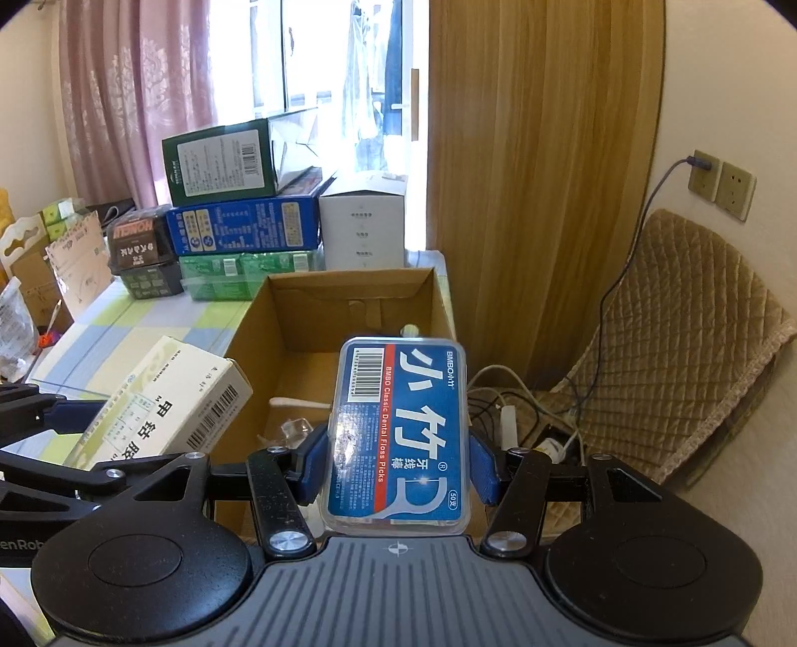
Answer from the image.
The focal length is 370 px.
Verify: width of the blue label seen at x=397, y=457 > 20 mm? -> yes
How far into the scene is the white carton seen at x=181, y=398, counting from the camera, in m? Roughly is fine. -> 0.16 m
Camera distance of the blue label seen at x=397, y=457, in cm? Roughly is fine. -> 12 cm
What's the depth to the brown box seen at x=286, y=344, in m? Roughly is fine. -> 0.51 m
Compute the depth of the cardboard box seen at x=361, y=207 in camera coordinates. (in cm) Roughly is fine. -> 54 cm
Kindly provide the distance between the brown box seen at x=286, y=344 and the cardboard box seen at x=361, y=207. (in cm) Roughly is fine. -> 23 cm
